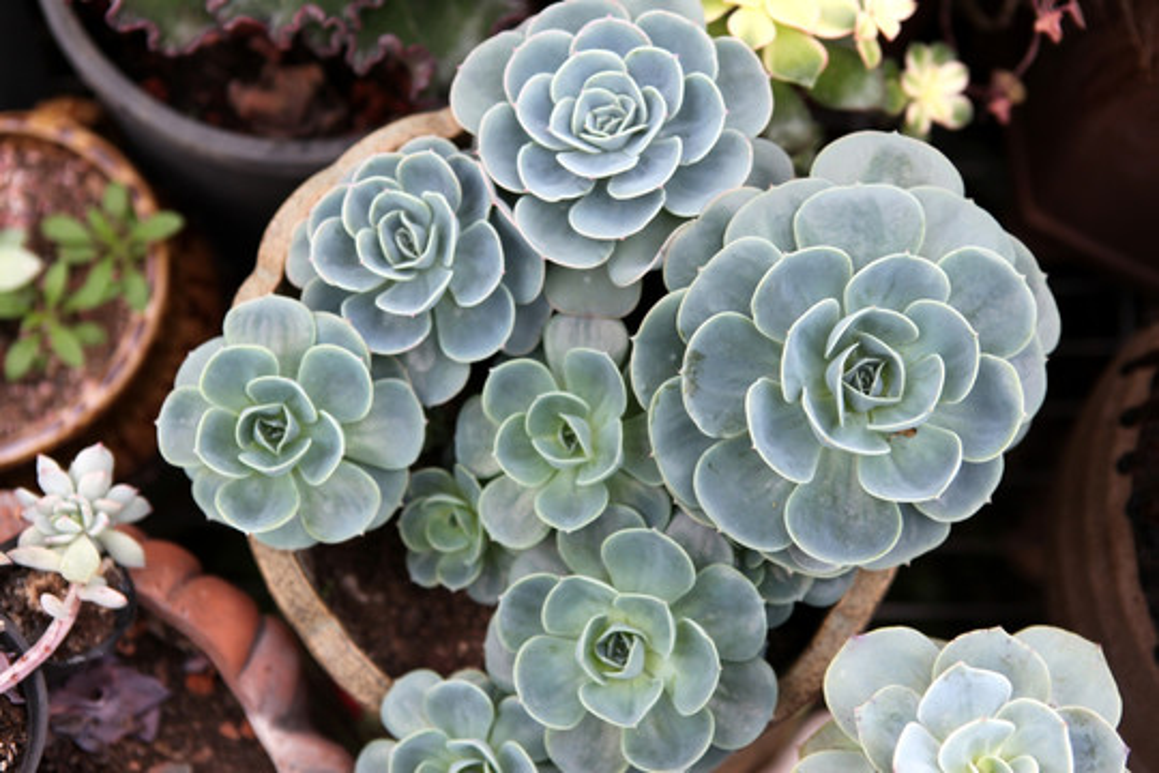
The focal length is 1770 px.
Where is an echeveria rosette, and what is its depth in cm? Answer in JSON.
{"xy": [846, 357], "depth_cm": 52.2}
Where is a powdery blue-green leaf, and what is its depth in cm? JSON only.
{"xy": [885, 162], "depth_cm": 56.2}
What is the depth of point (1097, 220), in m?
0.781
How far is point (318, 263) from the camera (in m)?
0.586
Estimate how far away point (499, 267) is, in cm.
58.0
